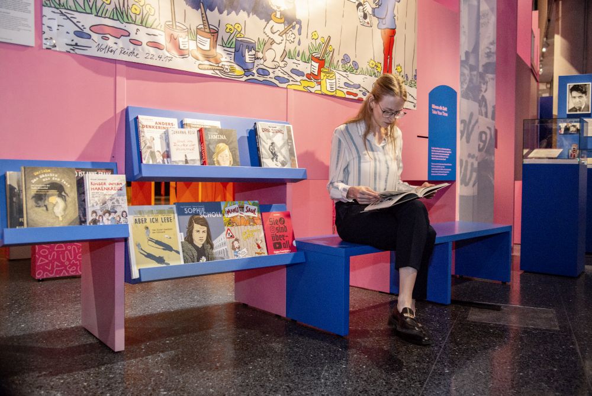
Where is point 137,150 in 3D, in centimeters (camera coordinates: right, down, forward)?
(-69, -20, 209)

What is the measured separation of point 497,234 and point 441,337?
1687 mm

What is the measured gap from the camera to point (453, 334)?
7.77 feet

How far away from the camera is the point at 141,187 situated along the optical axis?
4645mm

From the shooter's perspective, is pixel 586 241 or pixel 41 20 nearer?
pixel 41 20

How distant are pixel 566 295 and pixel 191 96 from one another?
9.03 feet

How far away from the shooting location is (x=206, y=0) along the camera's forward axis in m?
2.42

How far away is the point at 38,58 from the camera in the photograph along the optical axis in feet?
6.44

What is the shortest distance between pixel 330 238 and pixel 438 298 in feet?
2.88

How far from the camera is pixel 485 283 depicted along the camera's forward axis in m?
3.67

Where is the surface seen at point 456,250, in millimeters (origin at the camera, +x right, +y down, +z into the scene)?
(1312, 425, 3947)

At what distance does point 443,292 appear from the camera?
298 cm

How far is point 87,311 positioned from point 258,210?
935 mm

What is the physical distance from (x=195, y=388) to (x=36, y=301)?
170cm

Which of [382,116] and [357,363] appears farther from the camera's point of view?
[382,116]

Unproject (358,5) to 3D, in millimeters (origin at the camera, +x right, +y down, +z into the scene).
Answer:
(415, -1281, 3209)

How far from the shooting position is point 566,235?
3.92 metres

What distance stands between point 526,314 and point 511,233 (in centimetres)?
104

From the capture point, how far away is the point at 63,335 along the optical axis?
7.30 ft

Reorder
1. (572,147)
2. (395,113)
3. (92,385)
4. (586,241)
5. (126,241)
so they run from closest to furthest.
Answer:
(92,385) < (126,241) < (395,113) < (572,147) < (586,241)

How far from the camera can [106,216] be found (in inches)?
74.4

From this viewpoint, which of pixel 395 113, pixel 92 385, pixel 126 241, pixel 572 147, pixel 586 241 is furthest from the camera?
pixel 586 241
